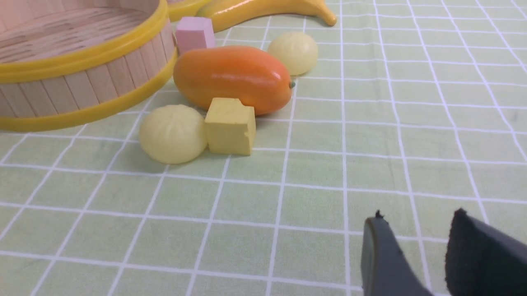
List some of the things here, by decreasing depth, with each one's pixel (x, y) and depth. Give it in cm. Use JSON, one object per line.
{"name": "pink block", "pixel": [192, 33], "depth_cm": 40.2}
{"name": "pale yellow ball", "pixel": [297, 51], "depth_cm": 37.4}
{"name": "round wooden basket", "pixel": [64, 63], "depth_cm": 31.1}
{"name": "yellow cube block", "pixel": [230, 125], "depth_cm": 28.7}
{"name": "pale yellow ball", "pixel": [169, 134], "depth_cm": 28.4}

